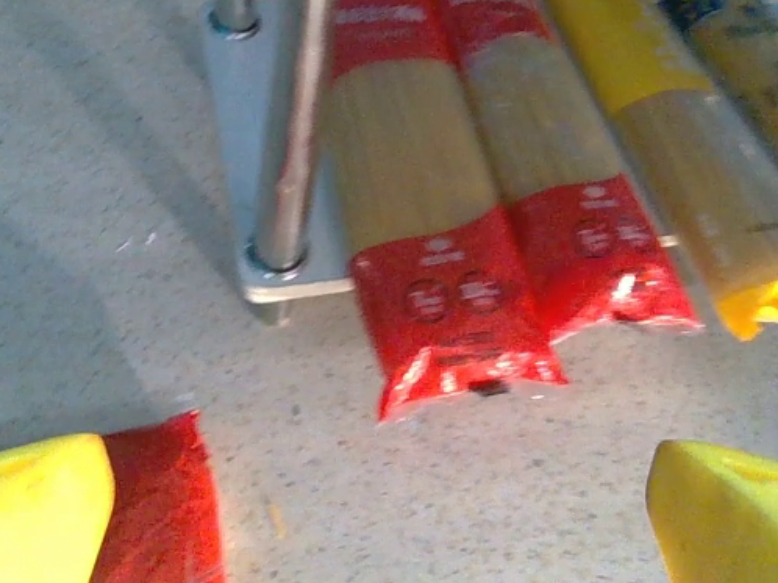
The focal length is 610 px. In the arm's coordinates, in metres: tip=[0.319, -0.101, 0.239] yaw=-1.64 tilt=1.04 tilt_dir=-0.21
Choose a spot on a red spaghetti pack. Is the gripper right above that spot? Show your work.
Red spaghetti pack: at (599, 268)
Spot straight below the gripper: (268, 571)
Offset right in the picture ≈ 0.136 m
Offset up in the picture ≈ 0.124 m
Picture right, in the arm's axes = (cos(yaw), sin(yaw)) = (cos(-1.64), sin(-1.64)) = (-0.069, -0.998)
Picture up, in the arm's axes = (-sin(yaw), cos(yaw)) = (0.998, -0.069)
Move = offset right × picture right + offset up × picture up = 0.136 × (-0.069, -0.998) + 0.124 × (0.998, -0.069) = (0.114, -0.144) m
New position = tip + move = (0.319, -0.101) + (0.114, -0.144) = (0.433, -0.245) m
Distance to move = √(0.114² + (-0.144)²) = 0.184 m
Lined up (within 0.02 m)? 0.184 ≥ 0.02, so no
